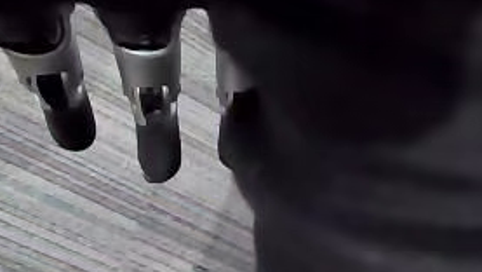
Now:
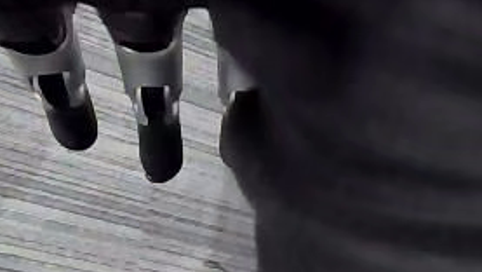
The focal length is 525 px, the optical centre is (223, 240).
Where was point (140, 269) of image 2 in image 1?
[127, 260]
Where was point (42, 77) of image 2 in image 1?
on the gripper
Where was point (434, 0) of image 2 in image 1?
on the gripper
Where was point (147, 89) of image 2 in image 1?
on the gripper
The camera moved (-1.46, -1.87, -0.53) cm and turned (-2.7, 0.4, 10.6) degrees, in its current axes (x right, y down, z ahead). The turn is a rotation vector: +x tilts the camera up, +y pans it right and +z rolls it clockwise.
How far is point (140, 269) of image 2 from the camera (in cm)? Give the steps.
Match in image 1: (127, 260)
Lens distortion: small
Corrected for the turn = (127, 260) rotated by (2.7, -0.4, -10.6) degrees = (126, 253)
Disparity in y = 253 - 269 = -16 px
Pixels from centre = 253 - 240 = 13 px
Depth = (focal length · move down - pixels from centre · move ahead) / disparity = (525 · (-1.87) - 13 · (-0.53)) / (-16) = (-981.75 - (-6.89)) / (-16) = -974.86 / (-16) = 60.9 cm
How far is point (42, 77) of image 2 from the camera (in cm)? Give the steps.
Match in image 1: it moves with the camera, so can't triangulate
Depth by eye ≈ 16.2 cm
